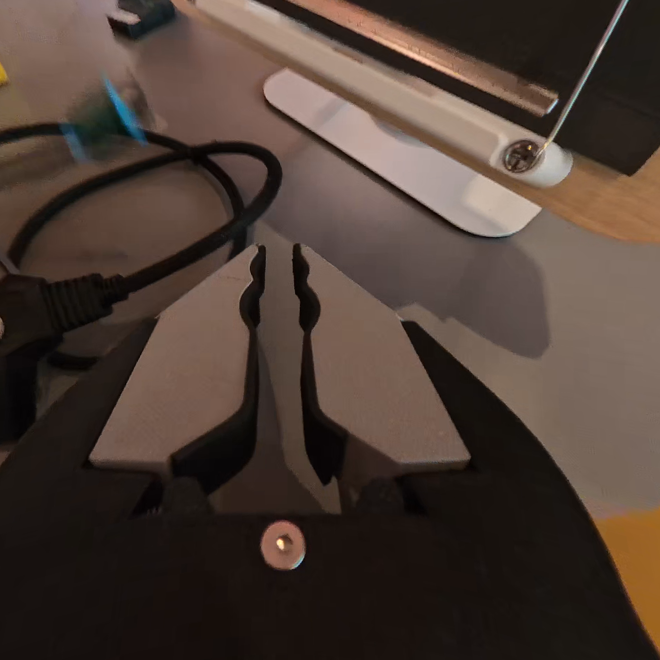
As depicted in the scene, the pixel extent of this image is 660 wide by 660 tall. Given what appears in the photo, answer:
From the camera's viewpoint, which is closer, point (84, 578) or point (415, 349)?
point (84, 578)

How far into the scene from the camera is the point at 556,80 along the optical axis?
0.14 meters

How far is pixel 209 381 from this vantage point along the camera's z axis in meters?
0.08

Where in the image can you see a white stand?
[417,134]

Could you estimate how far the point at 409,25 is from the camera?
0.497 ft

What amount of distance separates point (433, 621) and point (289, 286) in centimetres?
17.8

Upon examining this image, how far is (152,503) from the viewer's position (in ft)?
0.20

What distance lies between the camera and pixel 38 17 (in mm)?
313

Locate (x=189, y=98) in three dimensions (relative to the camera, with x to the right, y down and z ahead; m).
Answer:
(-0.116, -0.190, 0.277)

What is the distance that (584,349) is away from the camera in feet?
0.71

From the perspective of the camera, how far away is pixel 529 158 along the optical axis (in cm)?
14.3

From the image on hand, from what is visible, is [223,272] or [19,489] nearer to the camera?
[19,489]

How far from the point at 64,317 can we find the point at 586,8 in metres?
0.23

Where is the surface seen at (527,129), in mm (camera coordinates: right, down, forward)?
(73, -77, 147)

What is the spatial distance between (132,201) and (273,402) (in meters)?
0.16

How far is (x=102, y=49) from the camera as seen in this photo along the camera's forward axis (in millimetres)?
298

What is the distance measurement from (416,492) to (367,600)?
2.0 cm
